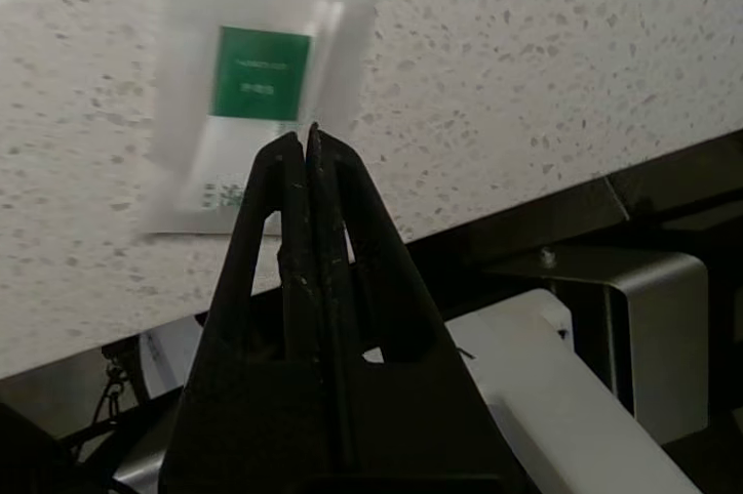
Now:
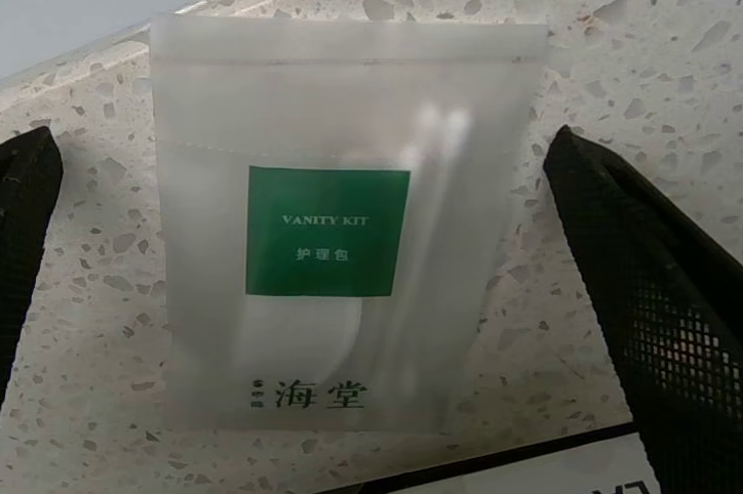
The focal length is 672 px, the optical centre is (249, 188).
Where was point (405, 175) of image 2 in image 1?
[308, 39]
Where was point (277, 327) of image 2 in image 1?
[223, 150]
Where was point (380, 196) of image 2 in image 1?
[293, 51]
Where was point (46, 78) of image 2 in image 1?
out of view
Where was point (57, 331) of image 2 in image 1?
[66, 158]
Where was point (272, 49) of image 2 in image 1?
out of view
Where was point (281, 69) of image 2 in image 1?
out of view
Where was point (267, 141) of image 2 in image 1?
[229, 15]
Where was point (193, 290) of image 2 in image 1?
[170, 121]
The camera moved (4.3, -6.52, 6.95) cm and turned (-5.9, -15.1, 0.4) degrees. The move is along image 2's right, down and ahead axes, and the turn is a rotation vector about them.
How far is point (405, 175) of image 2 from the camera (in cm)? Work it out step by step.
In image 1: (308, 39)
Lens distortion: small
Corrected for the turn = (308, 39) rotated by (5.9, 15.1, -0.4) degrees = (499, -49)
Disparity in y = -49 − 175 = -224 px
Pixels from centre = -49 − 188 = -237 px
Depth = (focal length × move down − pixels from centre × move ahead) ÷ disparity = (672 × (-6.52) − (-237) × 6.95) ÷ (-224) = (-4381.44 − (-1647.15)) ÷ (-224) = -2734.29 ÷ (-224) = 12.2 cm
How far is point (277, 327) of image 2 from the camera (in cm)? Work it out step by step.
In image 1: (223, 150)
Lens distortion: small
Corrected for the turn = (223, 150) rotated by (5.9, 15.1, -0.4) degrees = (403, 77)
Disparity in y = 77 − 327 = -250 px
Pixels from centre = 77 − 188 = -111 px
Depth = (focal length × move down − pixels from centre × move ahead) ÷ disparity = (672 × (-6.52) − (-111) × 6.95) ÷ (-250) = (-4381.44 − (-771.45)) ÷ (-250) = -3609.99 ÷ (-250) = 14.4 cm
